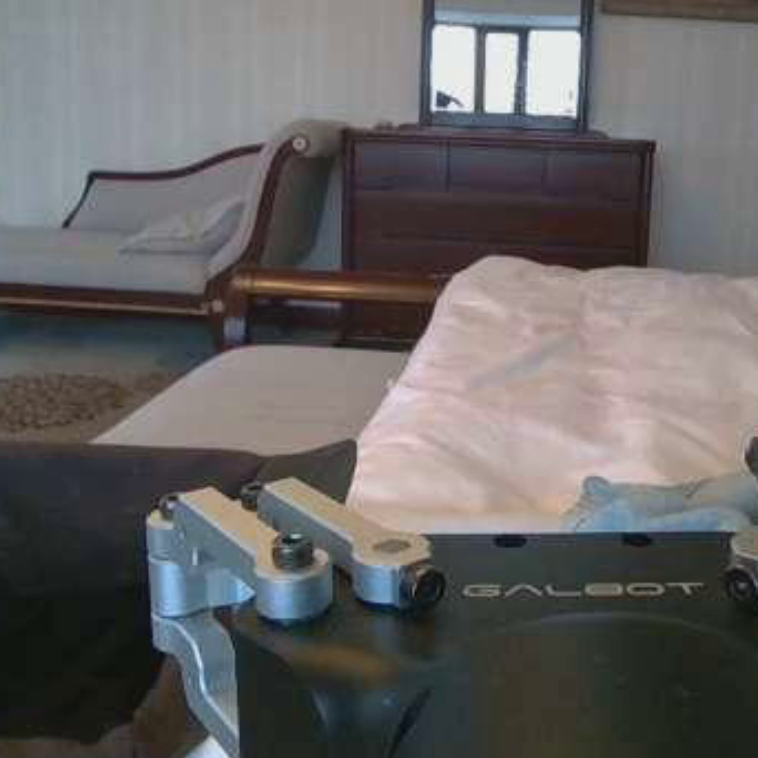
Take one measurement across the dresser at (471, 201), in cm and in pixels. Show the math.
True size ≈ 113.2 cm
Edge pixels: (344, 197), (648, 208)
Apparent size = √((648 − 344)² + (208 − 197)²) = 304 px
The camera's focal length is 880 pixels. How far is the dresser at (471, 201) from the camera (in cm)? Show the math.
Depth = focal length × true size ÷ apparent size = 880 × 113.2 ÷ 304 = 327.7 cm
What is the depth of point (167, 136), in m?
3.742
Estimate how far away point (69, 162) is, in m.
3.768
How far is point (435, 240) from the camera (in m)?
3.286
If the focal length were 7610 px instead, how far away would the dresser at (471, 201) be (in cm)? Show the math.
Depth = focal length × true size ÷ apparent size = 7610 × 113.2 ÷ 304 = 2833.7 cm
